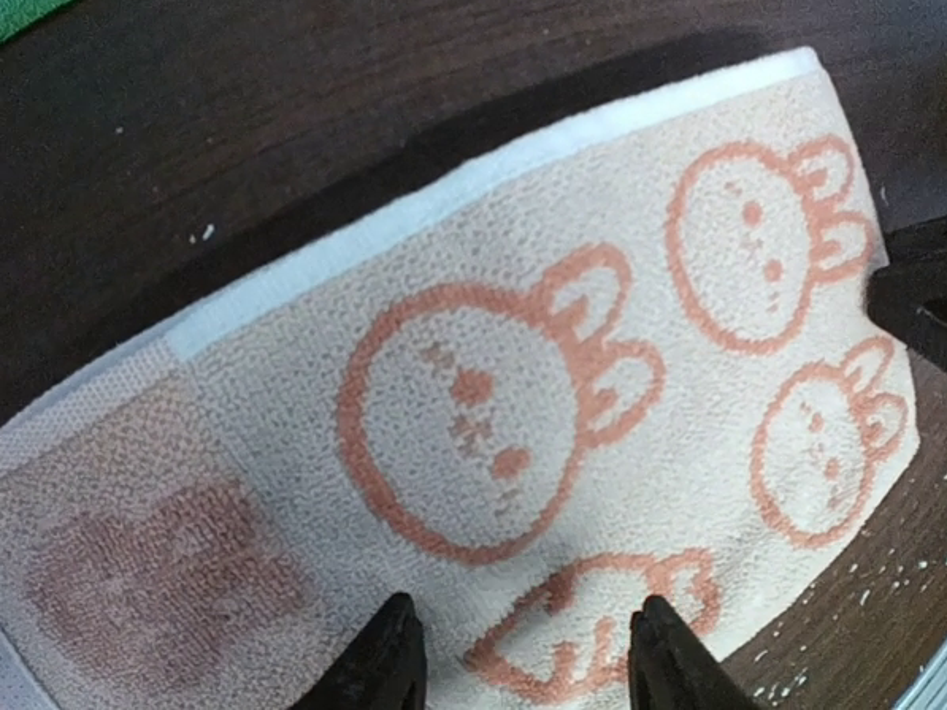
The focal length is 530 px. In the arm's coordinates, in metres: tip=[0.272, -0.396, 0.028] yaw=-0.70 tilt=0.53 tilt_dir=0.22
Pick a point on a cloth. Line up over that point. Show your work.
Cloth: at (587, 377)
Spot straight below the gripper: (515, 606)
Gap right in the picture: about 0.013 m
Gap up in the picture: about 0.046 m
Picture right, in the arm's axes = (cos(yaw), sin(yaw)) = (cos(-0.70), sin(-0.70)) = (0.765, -0.644)
Picture up, in the arm's axes = (-sin(yaw), cos(yaw)) = (0.644, 0.765)
Move = gap right * picture right + gap up * picture up = 0.013 * (0.765, -0.644) + 0.046 * (0.644, 0.765) = (0.040, 0.027) m
Goal = tip + move = (0.272, -0.396) + (0.040, 0.027) = (0.312, -0.369) m
Length of the move = sqrt(0.040^2 + 0.027^2) = 0.048 m
Lined up already (within 0.02 m)? 0.048 >= 0.02, so no
